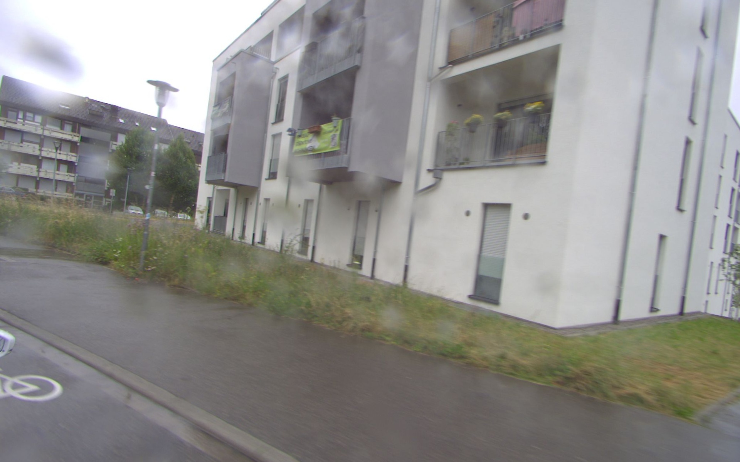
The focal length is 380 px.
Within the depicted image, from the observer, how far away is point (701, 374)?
600cm

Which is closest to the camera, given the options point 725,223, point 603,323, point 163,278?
point 163,278

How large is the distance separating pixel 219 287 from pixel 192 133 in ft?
232

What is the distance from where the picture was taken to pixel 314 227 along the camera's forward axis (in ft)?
53.4

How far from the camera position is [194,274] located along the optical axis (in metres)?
8.08

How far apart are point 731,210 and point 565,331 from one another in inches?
1432

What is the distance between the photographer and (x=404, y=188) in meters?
12.0

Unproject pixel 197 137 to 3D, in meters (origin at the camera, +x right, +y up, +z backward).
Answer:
(-31.40, 18.11, -68.70)

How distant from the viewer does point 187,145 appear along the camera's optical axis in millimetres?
57608

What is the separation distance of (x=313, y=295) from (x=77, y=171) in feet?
206

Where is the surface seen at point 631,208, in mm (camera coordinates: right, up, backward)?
(6776, 833, -9917)

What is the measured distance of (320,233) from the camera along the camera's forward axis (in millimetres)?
15821

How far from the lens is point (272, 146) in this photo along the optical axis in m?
20.7

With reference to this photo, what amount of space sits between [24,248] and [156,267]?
4.45m

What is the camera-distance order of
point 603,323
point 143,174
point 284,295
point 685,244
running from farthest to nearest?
point 143,174, point 685,244, point 603,323, point 284,295

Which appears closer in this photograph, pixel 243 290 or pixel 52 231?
pixel 243 290

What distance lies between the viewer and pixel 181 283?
8.16 meters

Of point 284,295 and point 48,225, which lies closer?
point 284,295

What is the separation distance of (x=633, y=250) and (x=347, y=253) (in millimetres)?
8963

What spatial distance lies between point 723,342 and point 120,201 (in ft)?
209

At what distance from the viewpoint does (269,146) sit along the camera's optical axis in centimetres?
2071

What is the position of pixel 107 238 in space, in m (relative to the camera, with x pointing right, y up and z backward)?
(-7.37, 0.07, -10.59)

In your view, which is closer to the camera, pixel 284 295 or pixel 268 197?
pixel 284 295
